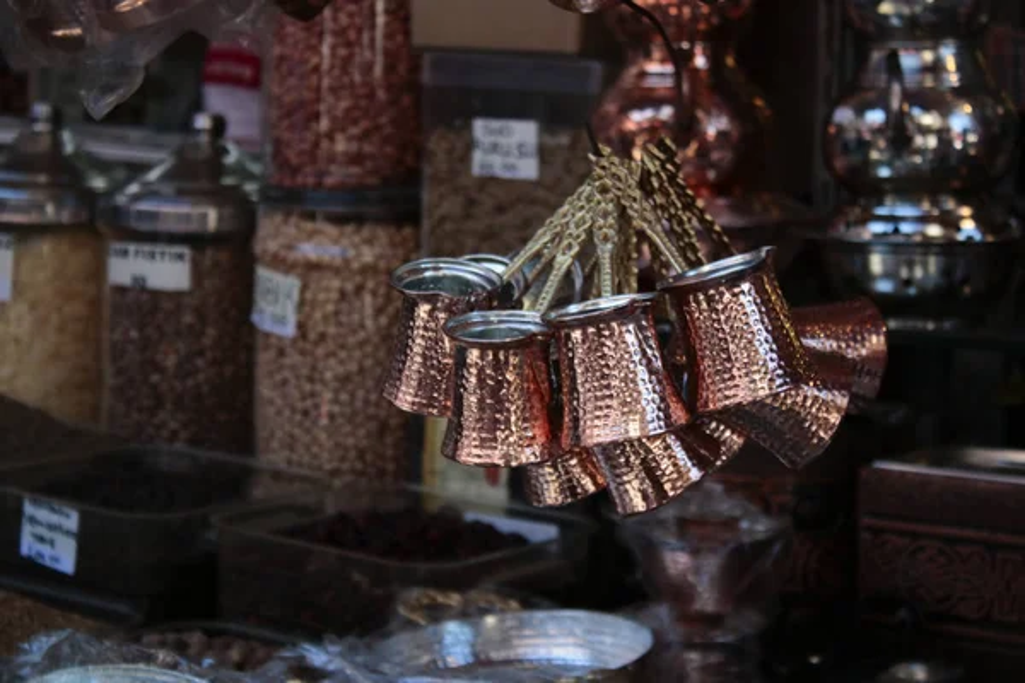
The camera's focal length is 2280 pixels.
Check whether the distance from the camera to the plastic container located at column 371, row 581 exceeds 3.7 meters. (Y/N)
N
Who's farther from the camera here, the point at column 979, row 557 or the jar of dried bean located at column 181, row 299?
jar of dried bean located at column 181, row 299
Estimate depth: the point at column 11, row 4. [m]
1.28
distance from camera to the point at column 747, row 205 (m)?
1.58
Work out how far the point at column 636, row 332 is from the camera's viewpoint. [m]
1.12
If I drew a straight line from the jar of dried bean located at column 181, row 299 to the point at column 747, row 205, how long would it be (m)?
0.51
